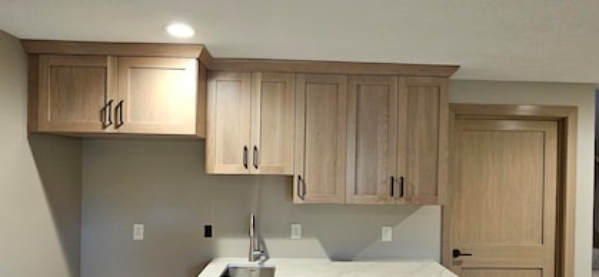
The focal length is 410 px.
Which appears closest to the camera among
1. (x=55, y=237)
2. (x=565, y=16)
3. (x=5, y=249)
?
(x=565, y=16)

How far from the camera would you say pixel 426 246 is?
3019 mm

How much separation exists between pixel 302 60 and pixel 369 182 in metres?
0.89

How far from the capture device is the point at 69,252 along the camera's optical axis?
9.11 feet

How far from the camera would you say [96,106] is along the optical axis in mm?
2404

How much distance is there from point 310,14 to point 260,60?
85cm

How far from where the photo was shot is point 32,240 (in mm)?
2376

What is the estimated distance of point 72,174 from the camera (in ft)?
9.30

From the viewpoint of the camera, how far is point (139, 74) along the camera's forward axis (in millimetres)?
2416

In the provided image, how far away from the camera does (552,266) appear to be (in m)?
3.06

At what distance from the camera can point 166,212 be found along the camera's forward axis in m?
2.98

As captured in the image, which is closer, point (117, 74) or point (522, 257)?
point (117, 74)

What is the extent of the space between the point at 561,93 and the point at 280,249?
2.37 meters

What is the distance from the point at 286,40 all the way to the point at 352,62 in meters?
0.56

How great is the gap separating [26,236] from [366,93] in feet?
7.19

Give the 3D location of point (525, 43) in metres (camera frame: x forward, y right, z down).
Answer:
(2.15, 1.17, -0.49)

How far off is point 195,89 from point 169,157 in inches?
31.3

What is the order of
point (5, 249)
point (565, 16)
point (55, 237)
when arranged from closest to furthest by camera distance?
point (565, 16) → point (5, 249) → point (55, 237)

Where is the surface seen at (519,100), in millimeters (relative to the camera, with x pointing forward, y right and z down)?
(3030, 1624, -275)

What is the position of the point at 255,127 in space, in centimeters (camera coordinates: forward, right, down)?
(267, -28, -7)

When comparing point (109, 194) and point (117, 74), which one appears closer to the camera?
point (117, 74)

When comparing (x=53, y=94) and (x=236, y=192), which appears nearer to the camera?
(x=53, y=94)

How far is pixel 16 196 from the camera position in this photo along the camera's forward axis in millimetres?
2253
